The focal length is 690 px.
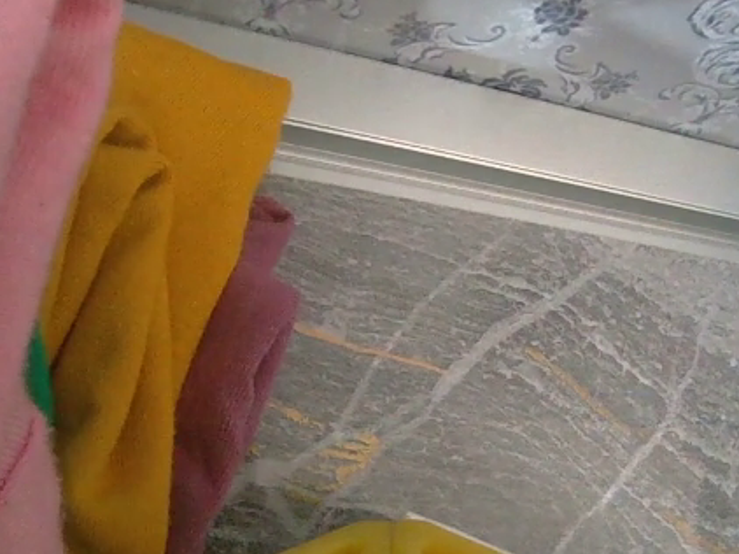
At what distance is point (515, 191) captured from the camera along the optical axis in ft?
0.496

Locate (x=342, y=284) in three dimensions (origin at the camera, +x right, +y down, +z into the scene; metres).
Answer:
(-0.005, 0.002, 0.136)

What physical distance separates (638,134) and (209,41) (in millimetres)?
113

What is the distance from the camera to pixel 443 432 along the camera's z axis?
0.441 feet

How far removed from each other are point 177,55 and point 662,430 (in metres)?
0.123

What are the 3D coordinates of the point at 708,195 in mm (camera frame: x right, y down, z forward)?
(91, -22, 184)

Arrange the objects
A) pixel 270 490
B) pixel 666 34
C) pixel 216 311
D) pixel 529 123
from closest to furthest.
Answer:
1. pixel 216 311
2. pixel 270 490
3. pixel 666 34
4. pixel 529 123

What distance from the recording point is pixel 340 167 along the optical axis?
14.5 centimetres

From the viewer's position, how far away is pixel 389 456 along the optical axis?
130 millimetres

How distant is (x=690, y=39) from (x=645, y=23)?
0.012 metres

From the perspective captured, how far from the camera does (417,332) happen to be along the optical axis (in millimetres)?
138

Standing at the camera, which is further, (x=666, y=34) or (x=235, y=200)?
(x=666, y=34)

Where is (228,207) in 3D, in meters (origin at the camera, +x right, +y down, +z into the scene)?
(-0.022, -0.011, 0.106)

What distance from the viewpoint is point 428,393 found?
0.135 meters

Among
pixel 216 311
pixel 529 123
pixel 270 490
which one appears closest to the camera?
pixel 216 311

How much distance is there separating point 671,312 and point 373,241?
0.072 m

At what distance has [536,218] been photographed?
0.497ft

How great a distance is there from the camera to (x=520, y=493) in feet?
0.446

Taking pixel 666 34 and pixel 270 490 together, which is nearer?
pixel 270 490

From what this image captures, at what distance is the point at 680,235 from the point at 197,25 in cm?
12.3

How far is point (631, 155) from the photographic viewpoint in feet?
0.599

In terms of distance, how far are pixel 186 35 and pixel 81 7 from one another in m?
0.108

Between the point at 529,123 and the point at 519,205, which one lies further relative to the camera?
the point at 529,123
